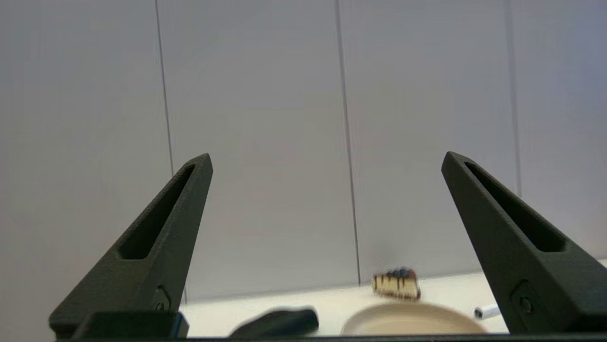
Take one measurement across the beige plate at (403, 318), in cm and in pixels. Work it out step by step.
Actual size ≈ 18.8 cm
Edges: (348, 319), (468, 318)
Size in pixels = √((468 − 348)² + (319 − 318)²) = 120 px
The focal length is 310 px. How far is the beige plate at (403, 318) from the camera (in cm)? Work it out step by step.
Distance from the camera = focal length × actual size ÷ size in pixels = 310 × 18.8 ÷ 120 = 48.6 cm
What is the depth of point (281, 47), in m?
0.640
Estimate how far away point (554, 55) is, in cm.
67.6
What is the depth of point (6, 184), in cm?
62.8
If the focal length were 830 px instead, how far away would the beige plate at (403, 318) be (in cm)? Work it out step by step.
Distance from the camera = focal length × actual size ÷ size in pixels = 830 × 18.8 ÷ 120 = 130.0 cm
